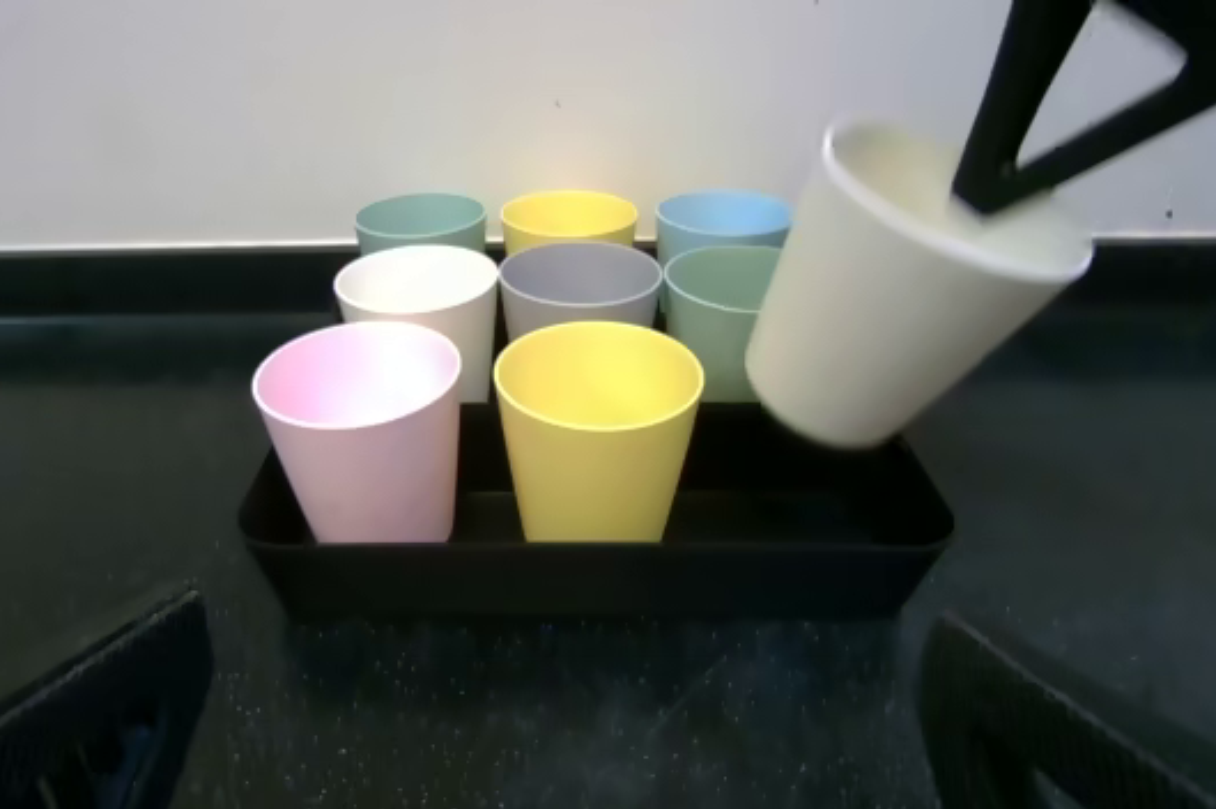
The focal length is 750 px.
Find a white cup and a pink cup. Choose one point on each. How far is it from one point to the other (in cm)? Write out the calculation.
White cup: pixel (911, 279), depth ≈ 18.6 cm
Pink cup: pixel (352, 382), depth ≈ 29.0 cm
Gap across the image ≈ 16.5 cm
Depth gap = 29.0 - 18.6 = 10.4 cm
Straight-line distance = sqrt(gap across the image^2 + depth gap^2) = sqrt(16.5^2 + 10.4^2) = 19.5 cm
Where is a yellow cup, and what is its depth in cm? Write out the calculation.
Position in the image: (598, 380)
Edge pixels: (598, 322), (598, 538)
Span in the image = 538 - 322 = 216 px
True span ≈ 8.3 cm
Depth = focal length * true span / span in the image = 750 * 8.3 / 216 = 28.8 cm
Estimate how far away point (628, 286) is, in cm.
36.5
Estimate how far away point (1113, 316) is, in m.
0.476
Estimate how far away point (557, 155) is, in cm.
45.3
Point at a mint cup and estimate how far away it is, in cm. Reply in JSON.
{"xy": [716, 276], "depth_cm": 35.9}
